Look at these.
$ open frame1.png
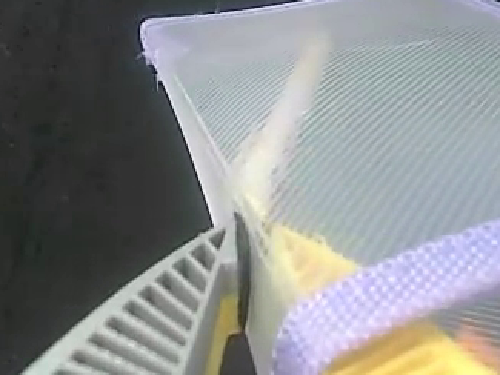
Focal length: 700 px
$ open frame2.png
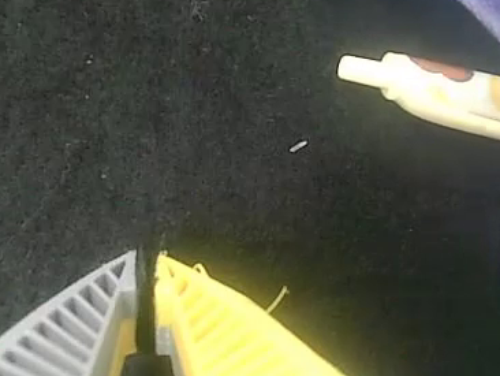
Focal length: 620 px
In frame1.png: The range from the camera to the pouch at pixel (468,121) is 20.3 centimeters.
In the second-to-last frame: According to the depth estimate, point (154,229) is 26.2 centimeters from the camera.
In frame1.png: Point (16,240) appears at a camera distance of 26.2 centimeters.
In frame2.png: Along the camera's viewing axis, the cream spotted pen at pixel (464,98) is 15.0 centimeters out.
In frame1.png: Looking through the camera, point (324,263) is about 10.9 centimeters away.
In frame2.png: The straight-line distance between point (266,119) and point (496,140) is 5.6 centimeters.
